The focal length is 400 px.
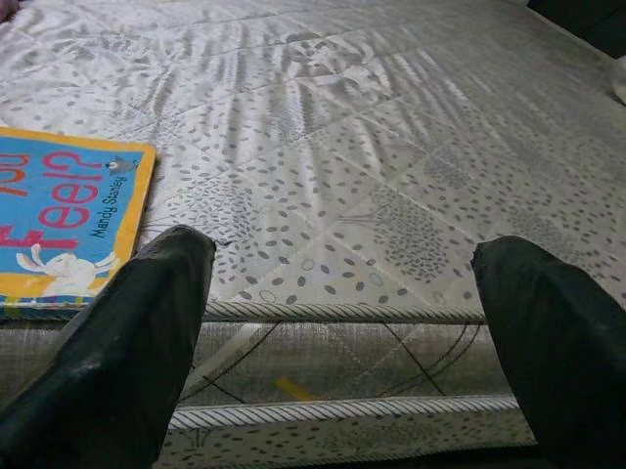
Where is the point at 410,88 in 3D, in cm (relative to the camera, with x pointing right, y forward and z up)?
(13.8, 58.2, 20.7)

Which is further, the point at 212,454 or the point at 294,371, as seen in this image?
the point at 212,454

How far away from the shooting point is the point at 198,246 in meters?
0.09

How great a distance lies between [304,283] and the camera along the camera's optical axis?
10.69 inches

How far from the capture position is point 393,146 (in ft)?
1.44

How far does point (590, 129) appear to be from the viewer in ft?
2.18

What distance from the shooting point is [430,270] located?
0.31m

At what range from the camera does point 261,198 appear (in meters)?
0.32

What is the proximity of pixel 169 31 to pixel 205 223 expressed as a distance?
37.7 cm

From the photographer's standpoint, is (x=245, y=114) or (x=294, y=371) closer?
(x=294, y=371)

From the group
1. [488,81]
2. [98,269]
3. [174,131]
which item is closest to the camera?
[98,269]

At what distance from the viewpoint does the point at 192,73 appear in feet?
1.50

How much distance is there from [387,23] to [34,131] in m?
0.72

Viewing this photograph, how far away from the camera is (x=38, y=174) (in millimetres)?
279

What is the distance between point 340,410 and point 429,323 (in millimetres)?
87

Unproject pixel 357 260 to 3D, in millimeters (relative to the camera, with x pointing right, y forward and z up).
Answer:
(31, 299, -23)

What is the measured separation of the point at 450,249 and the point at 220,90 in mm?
300

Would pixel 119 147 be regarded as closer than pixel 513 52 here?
Yes

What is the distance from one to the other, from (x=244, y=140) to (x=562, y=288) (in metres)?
0.34

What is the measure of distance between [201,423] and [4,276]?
0.480 ft

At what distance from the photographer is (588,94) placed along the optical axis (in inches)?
32.57

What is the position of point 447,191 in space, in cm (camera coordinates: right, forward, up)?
(13.2, 39.8, 3.9)

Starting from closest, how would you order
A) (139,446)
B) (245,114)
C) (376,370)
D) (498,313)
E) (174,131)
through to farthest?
(139,446) < (498,313) < (376,370) < (174,131) < (245,114)
